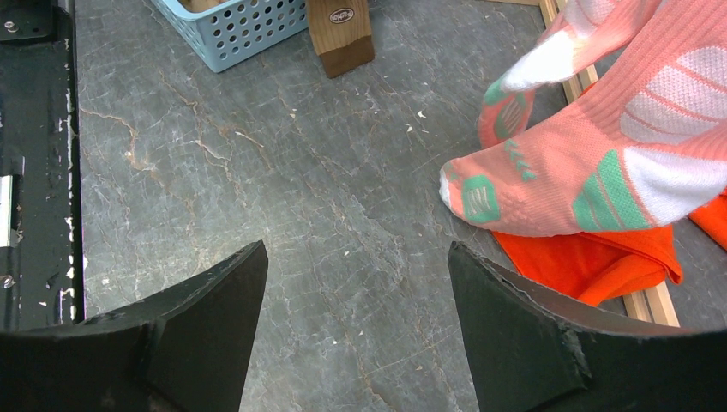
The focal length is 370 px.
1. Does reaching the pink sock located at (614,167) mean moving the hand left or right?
Hmm, right.
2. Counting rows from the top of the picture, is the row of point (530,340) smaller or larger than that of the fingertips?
The row number is larger for point (530,340).
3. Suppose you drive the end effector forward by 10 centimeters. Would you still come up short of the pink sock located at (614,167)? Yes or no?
no
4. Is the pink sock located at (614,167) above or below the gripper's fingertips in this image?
The pink sock located at (614,167) appears above the gripper's fingertips in the image.
